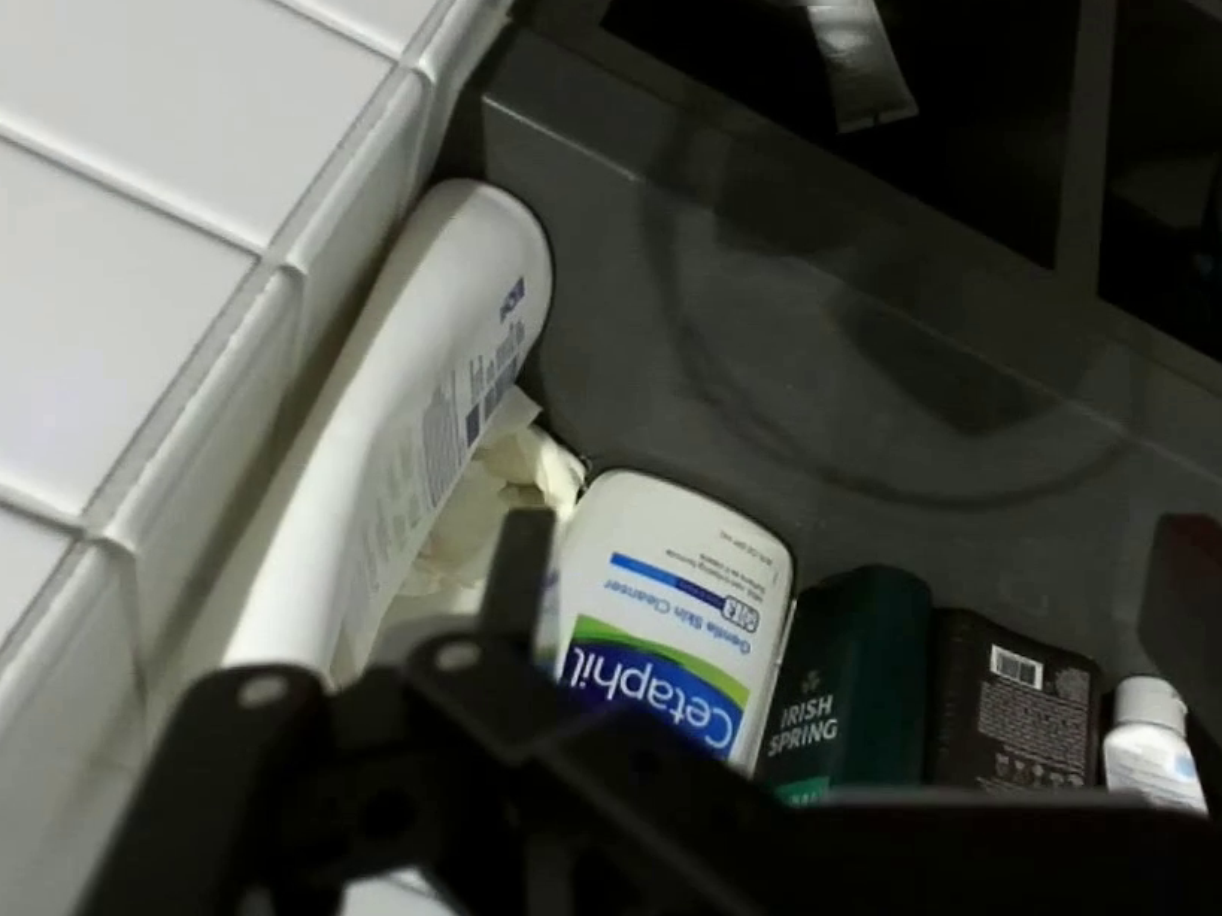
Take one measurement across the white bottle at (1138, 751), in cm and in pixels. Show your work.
Actual size: about 3.6 cm
Endpoints: (1102, 759), (1185, 741)
Apparent size = sqrt((1185 - 1102)^2 + (759 - 741)^2) = 85 px
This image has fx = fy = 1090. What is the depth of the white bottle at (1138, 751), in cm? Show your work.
Depth = focal length * actual size / apparent size = 1090 * 3.6 / 85 = 46.2 cm
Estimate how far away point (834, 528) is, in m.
0.449
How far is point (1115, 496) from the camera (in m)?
0.389
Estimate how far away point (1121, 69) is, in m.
0.567
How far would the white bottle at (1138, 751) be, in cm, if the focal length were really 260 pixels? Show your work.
Depth = focal length * actual size / apparent size = 260 * 3.6 / 85 = 11.0 cm
